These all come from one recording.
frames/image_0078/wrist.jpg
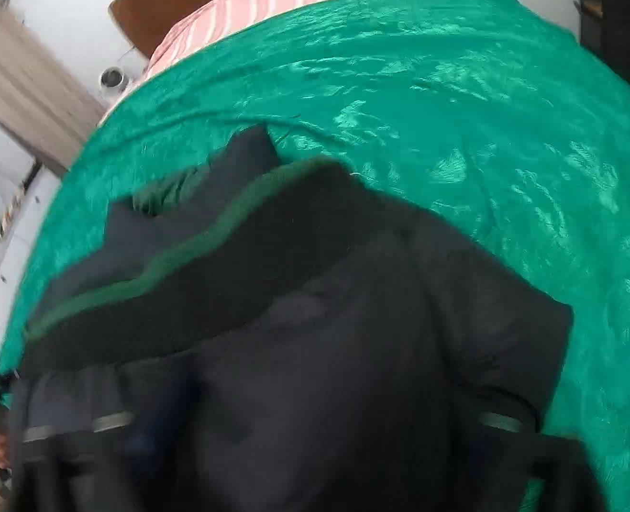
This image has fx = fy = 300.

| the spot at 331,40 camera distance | 413 mm |
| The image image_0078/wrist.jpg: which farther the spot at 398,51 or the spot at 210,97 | The spot at 210,97 |
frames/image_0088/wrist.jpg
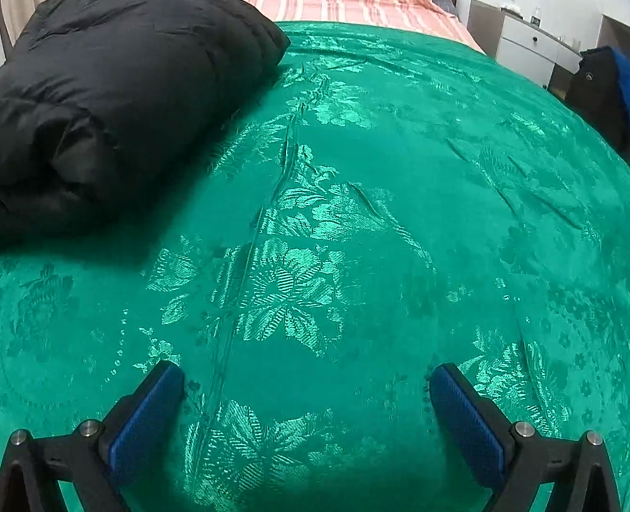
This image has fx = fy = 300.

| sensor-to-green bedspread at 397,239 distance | 157 mm |
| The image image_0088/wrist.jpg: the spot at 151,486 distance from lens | 76 mm |
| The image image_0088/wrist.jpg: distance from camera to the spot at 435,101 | 298 mm |
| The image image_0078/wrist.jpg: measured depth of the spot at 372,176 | 238 mm |
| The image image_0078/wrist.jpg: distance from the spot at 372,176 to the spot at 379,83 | 152 mm |
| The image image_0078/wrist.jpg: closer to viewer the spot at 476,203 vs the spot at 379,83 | The spot at 476,203 |
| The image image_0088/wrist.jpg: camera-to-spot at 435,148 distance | 222 mm |
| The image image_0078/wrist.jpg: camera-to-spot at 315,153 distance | 277 mm |
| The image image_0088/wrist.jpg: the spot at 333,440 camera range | 95 mm |
